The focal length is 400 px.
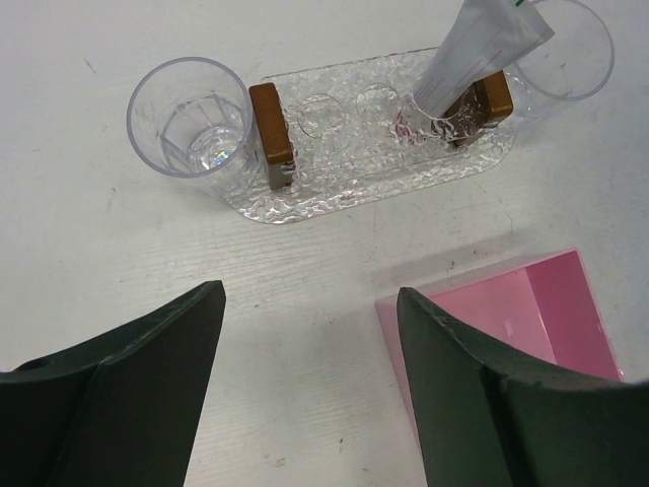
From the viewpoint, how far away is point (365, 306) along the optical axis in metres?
0.351

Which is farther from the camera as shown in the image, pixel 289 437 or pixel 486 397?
pixel 289 437

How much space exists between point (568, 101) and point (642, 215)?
181mm

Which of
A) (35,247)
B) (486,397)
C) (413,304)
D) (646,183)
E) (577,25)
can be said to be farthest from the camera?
(646,183)

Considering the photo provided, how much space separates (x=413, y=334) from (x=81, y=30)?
40.3 cm

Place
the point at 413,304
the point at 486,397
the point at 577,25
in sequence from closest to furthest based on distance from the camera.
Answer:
the point at 486,397
the point at 413,304
the point at 577,25

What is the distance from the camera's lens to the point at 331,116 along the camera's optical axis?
360 millimetres

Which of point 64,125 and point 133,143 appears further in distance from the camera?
point 64,125

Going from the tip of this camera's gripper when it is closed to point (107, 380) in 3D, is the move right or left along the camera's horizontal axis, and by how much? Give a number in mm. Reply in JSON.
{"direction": "left", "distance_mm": 34}

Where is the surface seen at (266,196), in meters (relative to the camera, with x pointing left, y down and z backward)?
(0.049, -0.045, -0.351)

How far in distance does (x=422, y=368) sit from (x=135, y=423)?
0.239ft

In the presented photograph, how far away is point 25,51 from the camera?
34.7 centimetres

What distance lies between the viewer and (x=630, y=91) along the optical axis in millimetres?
401

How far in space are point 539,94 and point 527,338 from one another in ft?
0.678

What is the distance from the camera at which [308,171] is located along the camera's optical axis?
0.356 meters

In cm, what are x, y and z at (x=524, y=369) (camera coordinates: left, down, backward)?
(-3.7, 2.3, -7.3)

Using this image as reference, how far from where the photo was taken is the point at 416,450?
0.341 m

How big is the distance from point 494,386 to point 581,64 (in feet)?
1.160

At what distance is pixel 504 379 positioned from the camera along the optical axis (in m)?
0.065

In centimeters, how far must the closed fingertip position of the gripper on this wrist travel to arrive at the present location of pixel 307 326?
20.1

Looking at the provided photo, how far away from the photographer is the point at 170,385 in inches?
4.00

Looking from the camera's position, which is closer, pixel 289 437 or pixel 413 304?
pixel 413 304

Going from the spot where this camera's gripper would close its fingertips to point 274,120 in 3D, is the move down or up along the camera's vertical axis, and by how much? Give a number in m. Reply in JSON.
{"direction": "up", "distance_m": 0.106}

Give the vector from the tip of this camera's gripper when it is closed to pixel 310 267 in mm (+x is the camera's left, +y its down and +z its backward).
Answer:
(5, 0, -201)

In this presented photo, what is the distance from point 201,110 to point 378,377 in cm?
27.1

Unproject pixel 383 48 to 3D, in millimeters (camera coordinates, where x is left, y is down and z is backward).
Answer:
(-59, -192, -381)

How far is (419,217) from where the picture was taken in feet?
1.197
